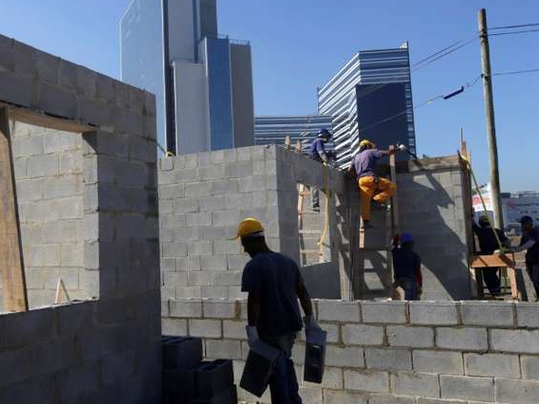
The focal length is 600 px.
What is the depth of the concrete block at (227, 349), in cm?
648.8
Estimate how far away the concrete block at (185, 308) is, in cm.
672.7
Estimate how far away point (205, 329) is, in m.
6.60
